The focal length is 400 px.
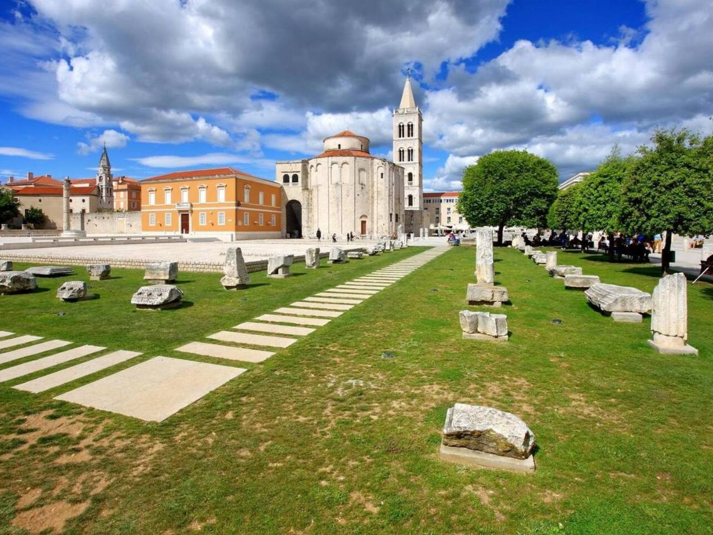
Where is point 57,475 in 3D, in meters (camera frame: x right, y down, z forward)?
(-2.28, 1.58, 2.97)

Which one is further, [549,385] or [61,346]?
[61,346]

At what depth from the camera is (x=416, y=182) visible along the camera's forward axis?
74544 mm

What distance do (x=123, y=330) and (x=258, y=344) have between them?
258 centimetres

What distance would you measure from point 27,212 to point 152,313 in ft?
266

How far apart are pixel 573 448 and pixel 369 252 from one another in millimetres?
23983

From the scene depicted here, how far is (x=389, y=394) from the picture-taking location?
4496 mm

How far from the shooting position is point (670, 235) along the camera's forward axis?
1550 cm

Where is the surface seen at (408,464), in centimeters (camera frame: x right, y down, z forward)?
(41, 155, 316)

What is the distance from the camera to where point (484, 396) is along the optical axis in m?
4.47

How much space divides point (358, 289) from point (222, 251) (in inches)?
655

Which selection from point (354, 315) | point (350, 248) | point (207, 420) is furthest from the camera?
point (350, 248)

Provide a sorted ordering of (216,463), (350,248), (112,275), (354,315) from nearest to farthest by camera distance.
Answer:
(216,463), (354,315), (112,275), (350,248)

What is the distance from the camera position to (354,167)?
189 ft

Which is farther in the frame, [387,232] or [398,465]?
[387,232]

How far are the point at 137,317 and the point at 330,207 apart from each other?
168 feet

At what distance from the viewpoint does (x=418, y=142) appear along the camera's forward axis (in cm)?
7406

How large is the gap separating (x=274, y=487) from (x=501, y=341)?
4798 millimetres

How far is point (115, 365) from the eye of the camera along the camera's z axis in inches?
204

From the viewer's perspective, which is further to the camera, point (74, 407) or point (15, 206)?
point (15, 206)

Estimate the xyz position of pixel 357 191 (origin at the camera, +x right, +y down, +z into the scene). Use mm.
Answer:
(134, -10997, 57974)

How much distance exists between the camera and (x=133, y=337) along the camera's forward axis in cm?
651

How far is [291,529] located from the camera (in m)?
2.48
